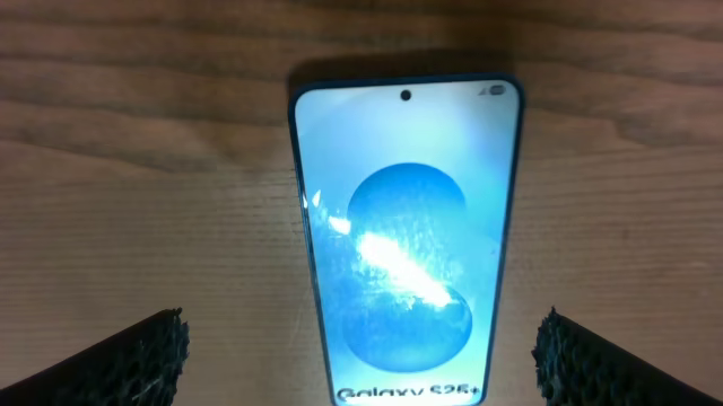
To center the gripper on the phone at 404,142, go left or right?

Going by the photo, right.

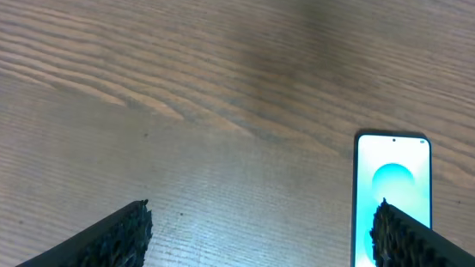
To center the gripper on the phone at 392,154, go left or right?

Going by the photo, right.

